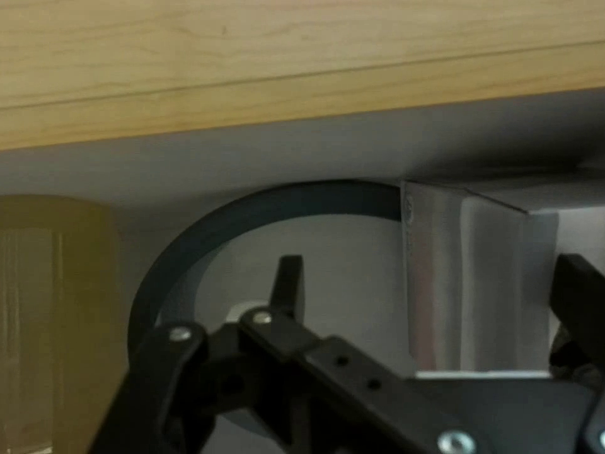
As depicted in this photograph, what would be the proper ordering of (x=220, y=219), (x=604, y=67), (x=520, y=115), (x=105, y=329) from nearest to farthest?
(x=604, y=67) → (x=520, y=115) → (x=220, y=219) → (x=105, y=329)

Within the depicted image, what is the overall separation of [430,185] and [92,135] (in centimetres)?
14.8

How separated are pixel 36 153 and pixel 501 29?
17.6cm

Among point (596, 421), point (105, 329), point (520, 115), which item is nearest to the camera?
point (596, 421)

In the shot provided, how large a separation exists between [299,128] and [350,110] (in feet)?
0.073

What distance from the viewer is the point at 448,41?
0.515 ft

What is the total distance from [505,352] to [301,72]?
12.7cm

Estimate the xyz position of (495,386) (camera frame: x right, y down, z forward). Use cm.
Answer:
(3.9, 3.3, 9.1)

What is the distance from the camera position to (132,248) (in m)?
0.333

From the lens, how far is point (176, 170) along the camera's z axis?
223mm

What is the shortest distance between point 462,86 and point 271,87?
0.217ft

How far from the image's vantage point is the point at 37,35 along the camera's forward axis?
0.598ft

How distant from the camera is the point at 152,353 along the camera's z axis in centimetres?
10.3

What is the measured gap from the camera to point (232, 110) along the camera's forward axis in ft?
0.547

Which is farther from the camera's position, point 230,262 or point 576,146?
point 230,262

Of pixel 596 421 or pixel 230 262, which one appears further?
pixel 230 262

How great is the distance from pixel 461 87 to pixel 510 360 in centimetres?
10.0

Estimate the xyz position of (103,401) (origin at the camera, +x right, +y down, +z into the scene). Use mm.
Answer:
(-119, 105, 290)

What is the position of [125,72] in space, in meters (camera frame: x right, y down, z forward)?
(-0.064, -0.056, 0.175)

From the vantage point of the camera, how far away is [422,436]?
69 mm

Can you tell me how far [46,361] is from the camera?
0.262 m

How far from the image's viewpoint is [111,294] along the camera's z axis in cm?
30.6

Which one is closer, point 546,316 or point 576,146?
point 546,316
